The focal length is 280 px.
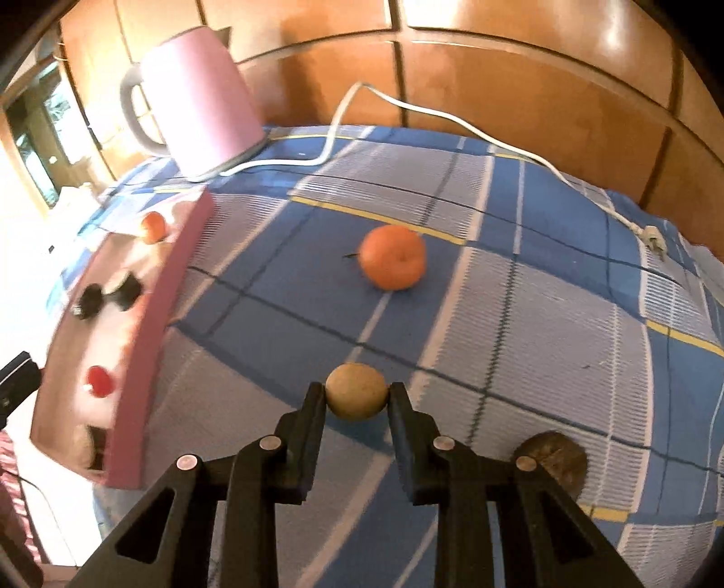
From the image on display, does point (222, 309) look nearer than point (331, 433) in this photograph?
No

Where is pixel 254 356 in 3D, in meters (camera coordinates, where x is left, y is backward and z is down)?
(0.063, -0.162, 0.025)

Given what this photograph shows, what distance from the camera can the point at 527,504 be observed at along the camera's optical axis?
48mm

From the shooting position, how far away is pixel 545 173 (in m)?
0.213

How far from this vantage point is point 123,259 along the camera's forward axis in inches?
9.97

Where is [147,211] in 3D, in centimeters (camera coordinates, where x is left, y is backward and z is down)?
(26.0, -25.6, -13.0)

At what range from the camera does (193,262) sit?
217mm

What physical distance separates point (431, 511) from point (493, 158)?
32.7 centimetres

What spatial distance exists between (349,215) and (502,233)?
0.130m

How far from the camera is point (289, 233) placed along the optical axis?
221mm

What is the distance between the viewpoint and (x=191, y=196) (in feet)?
0.834

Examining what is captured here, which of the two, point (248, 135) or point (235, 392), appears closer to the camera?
point (235, 392)

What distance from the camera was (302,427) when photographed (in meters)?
0.084

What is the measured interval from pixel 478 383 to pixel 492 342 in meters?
0.029

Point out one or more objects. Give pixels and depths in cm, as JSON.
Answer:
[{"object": "small tan fruit", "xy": [356, 391], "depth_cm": 10.9}, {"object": "checked cloth", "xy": [542, 326], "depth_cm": 15.2}, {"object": "blue cloth", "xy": [520, 317], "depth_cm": 15.8}, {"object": "loose orange", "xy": [392, 263], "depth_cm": 15.8}]

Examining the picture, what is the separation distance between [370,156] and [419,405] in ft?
0.914

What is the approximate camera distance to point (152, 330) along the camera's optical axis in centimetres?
15.9

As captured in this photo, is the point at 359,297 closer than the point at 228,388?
No
